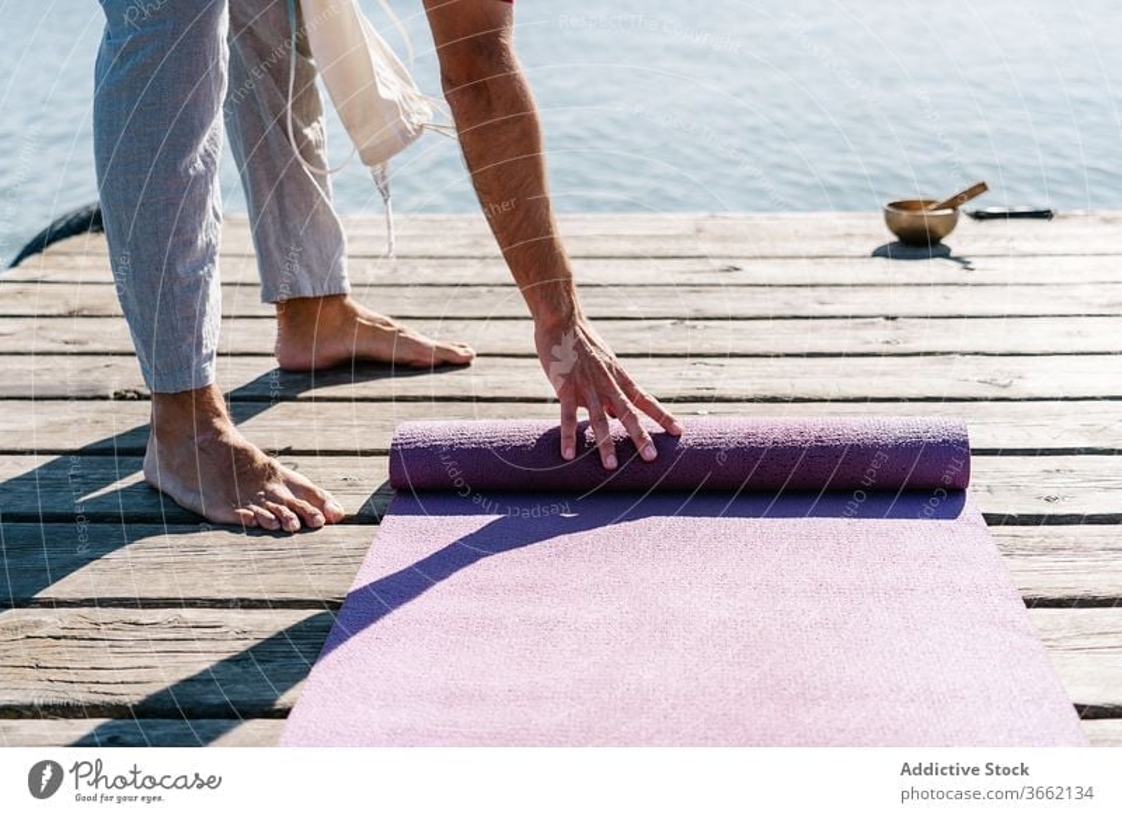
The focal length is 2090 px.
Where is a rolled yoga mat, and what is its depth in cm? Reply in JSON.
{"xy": [686, 597], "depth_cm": 187.4}
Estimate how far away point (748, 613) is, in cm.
184.4
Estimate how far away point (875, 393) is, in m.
2.368
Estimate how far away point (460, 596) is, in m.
1.886
